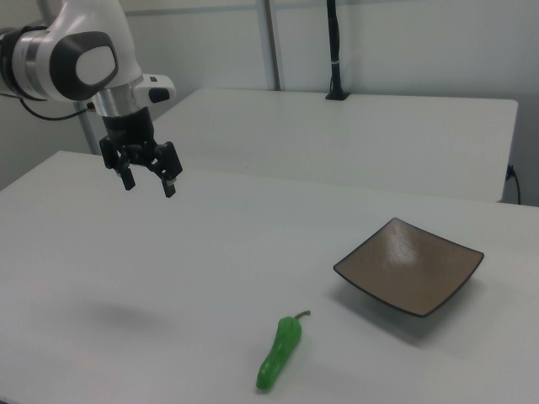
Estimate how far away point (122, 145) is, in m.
0.841
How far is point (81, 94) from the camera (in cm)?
70.6
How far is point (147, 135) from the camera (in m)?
0.850
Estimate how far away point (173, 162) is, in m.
0.877
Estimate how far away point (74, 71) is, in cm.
68.0
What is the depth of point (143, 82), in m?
0.807
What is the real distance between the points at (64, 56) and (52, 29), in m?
0.054
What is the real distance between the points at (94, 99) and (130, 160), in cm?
13.2
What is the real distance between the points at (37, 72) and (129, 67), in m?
0.143
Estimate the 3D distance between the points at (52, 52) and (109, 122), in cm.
17.1
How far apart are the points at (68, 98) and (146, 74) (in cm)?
17.5
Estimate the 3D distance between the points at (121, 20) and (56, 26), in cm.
9.7
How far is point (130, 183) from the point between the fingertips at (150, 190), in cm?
4.4
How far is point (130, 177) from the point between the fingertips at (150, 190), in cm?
4.8
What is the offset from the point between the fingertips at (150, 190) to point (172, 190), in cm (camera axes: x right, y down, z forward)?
4.7, 0.1, -3.5
